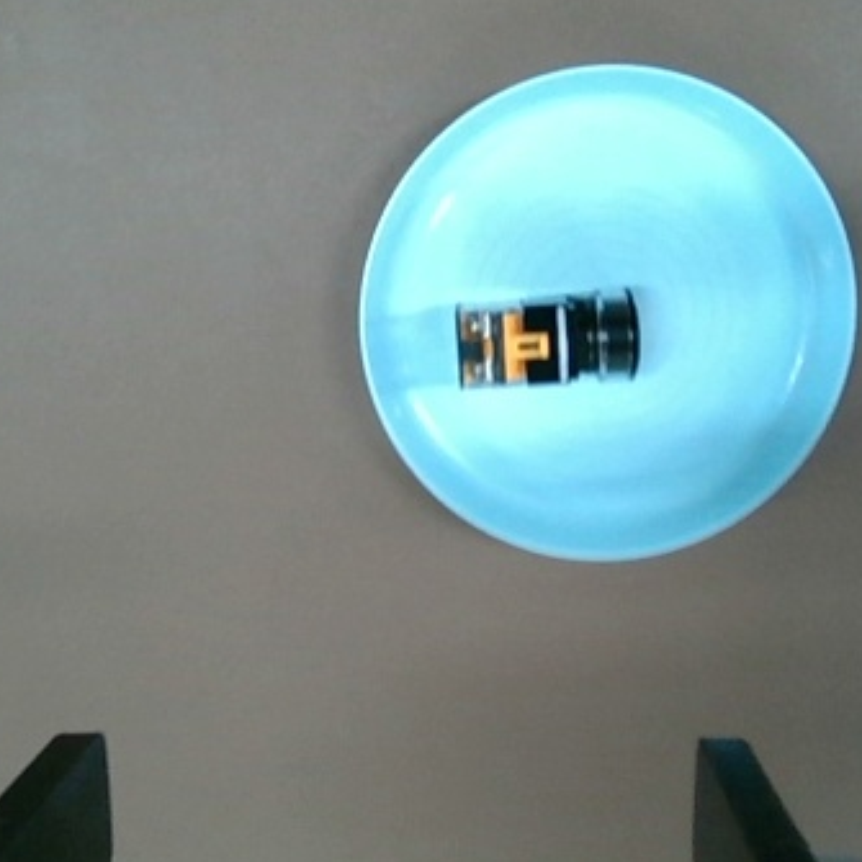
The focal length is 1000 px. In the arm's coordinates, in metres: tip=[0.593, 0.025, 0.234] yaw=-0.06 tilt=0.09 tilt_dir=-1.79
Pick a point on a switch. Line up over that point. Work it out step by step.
Switch: pixel (541, 338)
Where the gripper would land: (444, 475)
Error right in the image ≈ 0.037 m
Error up in the image ≈ 0.055 m
Image right, in the arm's axes = (cos(yaw), sin(yaw)) = (cos(-0.06), sin(-0.06)) = (0.998, -0.060)
Image up, in the arm's axes = (-sin(yaw), cos(yaw)) = (0.060, 0.998)
Move = error right × image right + error up × image up = 0.037 × (0.998, -0.060) + 0.055 × (0.060, 0.998) = (0.040, 0.053) m
Goal = tip + move = (0.593, 0.025) + (0.040, 0.053) = (0.633, 0.078) m
Distance to move = √(0.040² + 0.053²) = 0.066 m
Lined up before the move (within 0.02 m)? 0.066 ≥ 0.02, so no
